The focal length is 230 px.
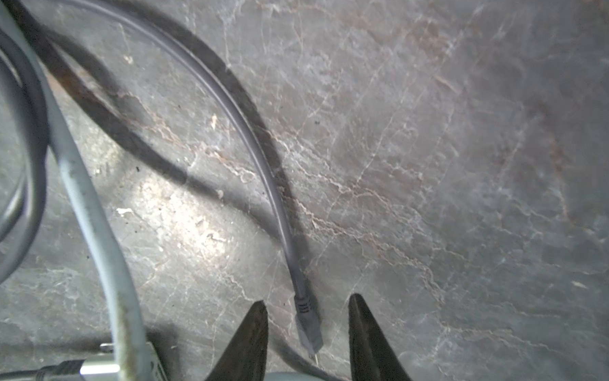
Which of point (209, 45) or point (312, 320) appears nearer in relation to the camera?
point (209, 45)

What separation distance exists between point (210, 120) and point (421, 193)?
0.097 meters

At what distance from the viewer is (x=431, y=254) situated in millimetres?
109

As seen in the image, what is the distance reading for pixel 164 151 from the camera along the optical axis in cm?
10.1

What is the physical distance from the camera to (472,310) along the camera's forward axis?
0.115 meters

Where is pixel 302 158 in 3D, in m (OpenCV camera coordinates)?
(-0.001, -0.013, 0.101)

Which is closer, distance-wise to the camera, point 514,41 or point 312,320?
point 514,41

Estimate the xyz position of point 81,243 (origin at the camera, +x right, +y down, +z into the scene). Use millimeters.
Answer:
(-109, 24, 112)

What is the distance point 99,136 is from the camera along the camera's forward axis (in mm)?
100

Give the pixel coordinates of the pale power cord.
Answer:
(88,203)

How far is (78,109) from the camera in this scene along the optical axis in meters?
0.098

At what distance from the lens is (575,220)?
0.341 ft

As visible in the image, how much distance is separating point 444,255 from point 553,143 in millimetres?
62

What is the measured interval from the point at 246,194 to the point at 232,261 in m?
0.033

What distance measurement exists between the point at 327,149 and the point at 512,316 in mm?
122

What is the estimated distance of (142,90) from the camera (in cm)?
9.6

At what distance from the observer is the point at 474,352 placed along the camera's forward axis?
0.395 ft
